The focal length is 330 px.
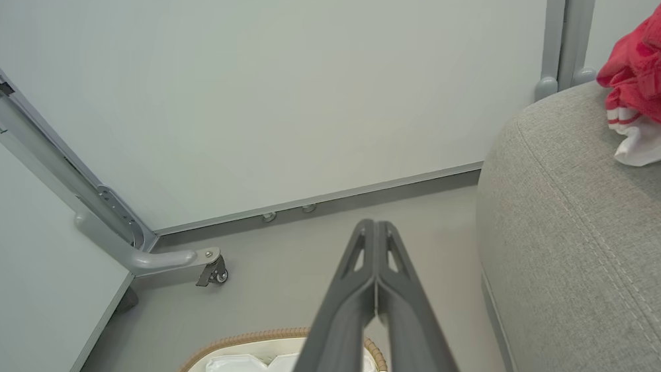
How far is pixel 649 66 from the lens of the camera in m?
0.186

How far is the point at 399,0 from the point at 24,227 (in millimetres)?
747

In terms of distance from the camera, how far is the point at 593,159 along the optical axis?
0.243 m

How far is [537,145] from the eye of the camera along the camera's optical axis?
0.298 meters

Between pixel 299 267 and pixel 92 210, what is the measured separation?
0.477m

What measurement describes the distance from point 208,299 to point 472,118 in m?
0.695

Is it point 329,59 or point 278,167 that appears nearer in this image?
point 329,59

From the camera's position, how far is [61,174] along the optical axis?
71.4 centimetres

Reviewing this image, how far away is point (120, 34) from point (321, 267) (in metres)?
0.568

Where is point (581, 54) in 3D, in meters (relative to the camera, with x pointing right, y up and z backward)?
(0.450, 0.238, -0.541)

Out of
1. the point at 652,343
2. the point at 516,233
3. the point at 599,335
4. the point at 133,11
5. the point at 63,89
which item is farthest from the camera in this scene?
the point at 63,89

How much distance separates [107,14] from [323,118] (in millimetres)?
396

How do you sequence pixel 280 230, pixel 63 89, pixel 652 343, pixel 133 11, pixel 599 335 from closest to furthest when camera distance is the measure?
1. pixel 652 343
2. pixel 599 335
3. pixel 133 11
4. pixel 63 89
5. pixel 280 230

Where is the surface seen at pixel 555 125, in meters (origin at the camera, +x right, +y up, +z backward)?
(0.220, 0.060, -0.297)

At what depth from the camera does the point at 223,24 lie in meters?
0.568

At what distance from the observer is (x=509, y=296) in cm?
31.0

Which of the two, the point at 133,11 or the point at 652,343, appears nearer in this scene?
the point at 652,343

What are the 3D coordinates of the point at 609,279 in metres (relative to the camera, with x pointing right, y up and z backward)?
(0.181, -0.060, -0.186)

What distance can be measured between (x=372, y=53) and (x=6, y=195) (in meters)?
0.670

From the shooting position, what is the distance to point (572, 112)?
0.295 meters

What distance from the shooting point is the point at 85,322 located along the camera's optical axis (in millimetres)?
648

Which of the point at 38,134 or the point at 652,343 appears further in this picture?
the point at 38,134

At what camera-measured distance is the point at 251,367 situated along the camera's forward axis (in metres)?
0.466
